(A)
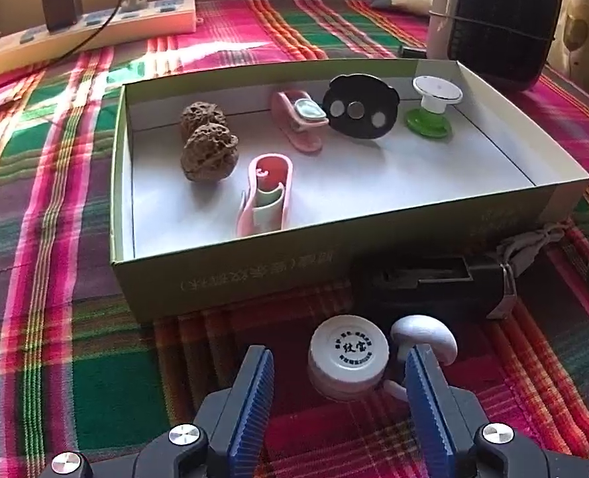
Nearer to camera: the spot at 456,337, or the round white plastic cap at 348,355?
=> The round white plastic cap at 348,355.
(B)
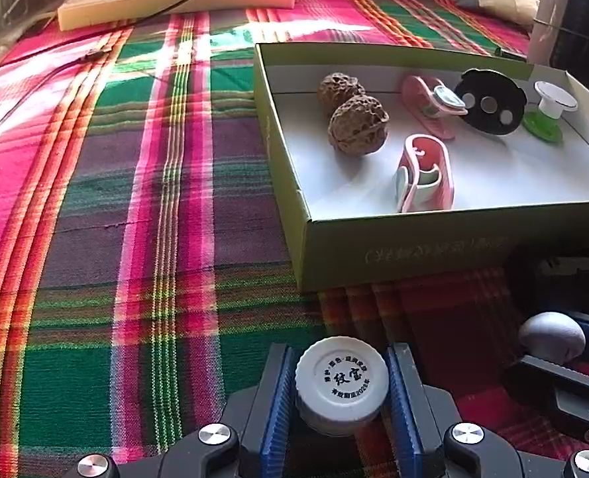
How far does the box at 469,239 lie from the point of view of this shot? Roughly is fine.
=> Roughly 14 cm.
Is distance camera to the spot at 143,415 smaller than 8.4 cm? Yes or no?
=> No.
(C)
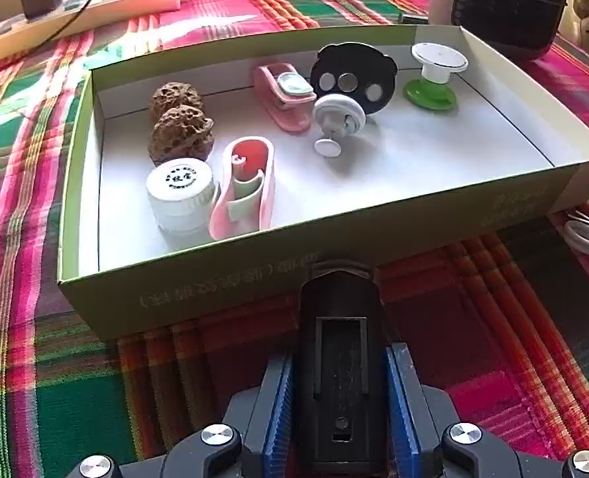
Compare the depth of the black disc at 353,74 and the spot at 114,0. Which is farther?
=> The spot at 114,0.
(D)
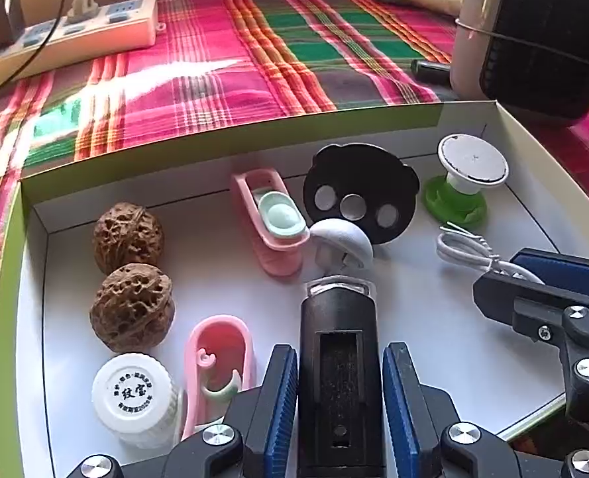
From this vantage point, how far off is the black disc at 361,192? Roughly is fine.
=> Roughly 16 cm.
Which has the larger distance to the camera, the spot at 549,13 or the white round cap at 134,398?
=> The spot at 549,13.
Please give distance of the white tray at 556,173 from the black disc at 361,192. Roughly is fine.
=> Roughly 10 cm.
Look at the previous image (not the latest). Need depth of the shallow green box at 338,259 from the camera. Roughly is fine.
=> Roughly 13 cm.
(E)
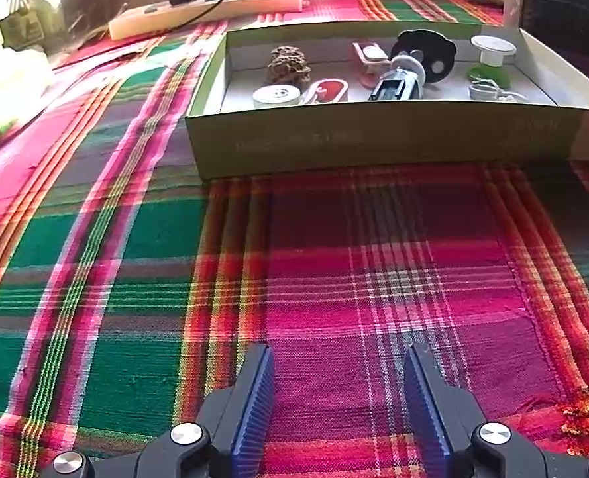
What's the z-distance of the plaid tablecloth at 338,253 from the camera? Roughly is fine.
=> Roughly 16 cm.
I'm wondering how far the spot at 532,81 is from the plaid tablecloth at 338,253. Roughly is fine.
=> Roughly 24 cm.
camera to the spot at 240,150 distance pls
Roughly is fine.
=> Roughly 19 cm.
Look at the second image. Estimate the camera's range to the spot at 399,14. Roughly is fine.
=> Roughly 40 cm.
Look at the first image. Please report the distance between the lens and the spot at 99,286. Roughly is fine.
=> Roughly 16 cm.
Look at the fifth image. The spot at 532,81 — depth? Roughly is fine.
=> Roughly 27 cm.
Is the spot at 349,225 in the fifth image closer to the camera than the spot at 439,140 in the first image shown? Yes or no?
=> Yes.
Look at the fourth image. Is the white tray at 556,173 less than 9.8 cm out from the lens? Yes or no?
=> No.
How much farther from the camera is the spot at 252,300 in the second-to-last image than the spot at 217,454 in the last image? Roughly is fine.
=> 8 cm.
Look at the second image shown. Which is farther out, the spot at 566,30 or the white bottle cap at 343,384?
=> The spot at 566,30.
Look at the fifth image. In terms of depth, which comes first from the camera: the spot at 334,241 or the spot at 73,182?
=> The spot at 334,241.
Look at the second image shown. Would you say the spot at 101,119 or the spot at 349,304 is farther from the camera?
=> The spot at 101,119.
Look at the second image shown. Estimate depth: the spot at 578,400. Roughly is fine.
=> Roughly 9 cm.
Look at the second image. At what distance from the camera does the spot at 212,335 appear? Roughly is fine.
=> Roughly 13 cm.
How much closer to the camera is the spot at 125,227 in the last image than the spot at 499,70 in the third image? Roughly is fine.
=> 3 cm.
